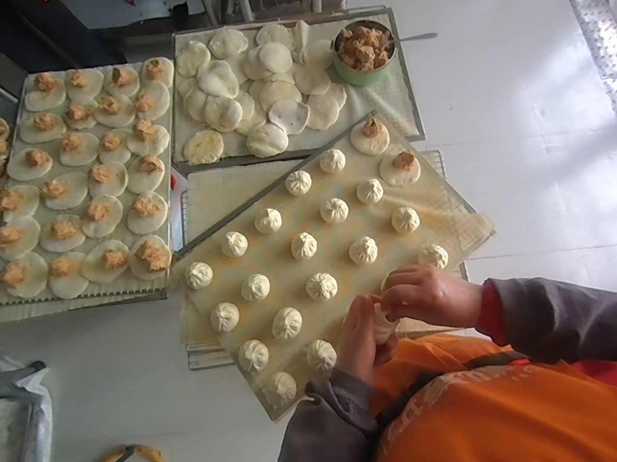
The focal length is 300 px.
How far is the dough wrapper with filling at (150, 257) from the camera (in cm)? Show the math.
Endpoints: (149, 234), (149, 280)
True size ≈ 9.7 cm
Apparent size = 280 − 234 = 46 px
Distance = focal length × true size ÷ apparent size = 300 × 9.7 ÷ 46 = 63.3 cm
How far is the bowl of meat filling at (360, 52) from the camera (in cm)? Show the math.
Endpoints: (363, 19), (363, 86)
True size ≈ 16.2 cm
Apparent size = 86 − 19 = 67 px
Distance = focal length × true size ÷ apparent size = 300 × 16.2 ÷ 67 = 72.5 cm
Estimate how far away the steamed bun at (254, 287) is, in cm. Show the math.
Endpoints: (241, 287), (270, 287)
True size ≈ 5.8 cm
Apparent size = 270 − 241 = 29 px
Distance = focal length × true size ÷ apparent size = 300 × 5.8 ÷ 29 = 60.0 cm
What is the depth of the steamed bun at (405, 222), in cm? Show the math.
Endpoints: (391, 220), (420, 220)
True size ≈ 6.1 cm
Apparent size = 420 − 391 = 29 px
Distance = focal length × true size ÷ apparent size = 300 × 6.1 ÷ 29 = 63.1 cm
